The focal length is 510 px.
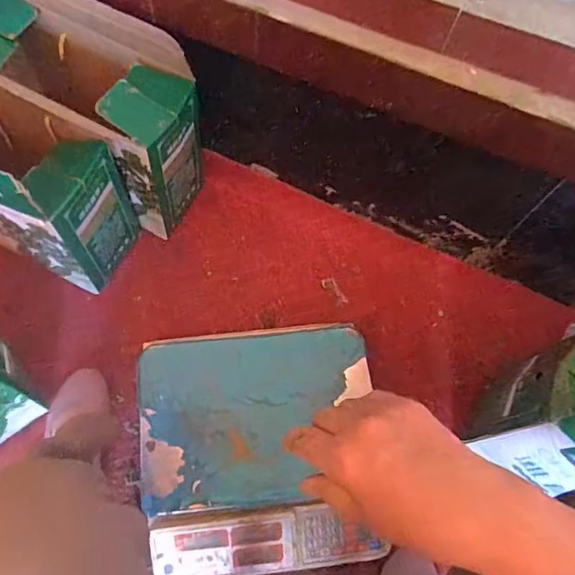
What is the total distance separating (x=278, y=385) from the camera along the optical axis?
28.74 inches

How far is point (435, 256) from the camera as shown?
2.837 feet

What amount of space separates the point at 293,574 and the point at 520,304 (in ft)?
1.75

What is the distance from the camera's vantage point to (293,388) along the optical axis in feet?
2.40

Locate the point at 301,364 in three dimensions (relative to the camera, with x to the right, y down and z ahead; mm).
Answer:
(19, 112, 749)

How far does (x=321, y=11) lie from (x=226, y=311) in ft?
1.56

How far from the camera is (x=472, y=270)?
867 mm

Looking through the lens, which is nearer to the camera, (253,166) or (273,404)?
(273,404)

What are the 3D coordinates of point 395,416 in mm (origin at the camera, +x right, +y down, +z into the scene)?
(65, 78, 317)

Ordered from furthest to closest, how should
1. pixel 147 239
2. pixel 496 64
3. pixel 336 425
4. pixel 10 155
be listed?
pixel 147 239, pixel 10 155, pixel 496 64, pixel 336 425

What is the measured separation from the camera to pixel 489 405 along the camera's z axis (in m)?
0.82

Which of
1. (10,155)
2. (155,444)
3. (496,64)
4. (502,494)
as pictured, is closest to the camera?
(502,494)

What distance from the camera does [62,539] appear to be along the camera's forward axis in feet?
1.12

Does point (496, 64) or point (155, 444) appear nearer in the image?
point (496, 64)

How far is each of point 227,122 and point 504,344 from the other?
0.58 metres

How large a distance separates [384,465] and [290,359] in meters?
0.46

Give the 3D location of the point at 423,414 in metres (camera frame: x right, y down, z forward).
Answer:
(0.082, 0.077, 0.318)

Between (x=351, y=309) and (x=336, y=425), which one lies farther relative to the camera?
(x=351, y=309)

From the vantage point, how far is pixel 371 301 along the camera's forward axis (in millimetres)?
900

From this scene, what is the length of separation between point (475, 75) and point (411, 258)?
14.17 inches

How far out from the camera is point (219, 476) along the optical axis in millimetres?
674

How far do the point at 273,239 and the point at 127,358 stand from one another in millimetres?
321

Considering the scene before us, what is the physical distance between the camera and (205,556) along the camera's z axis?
2.210 ft
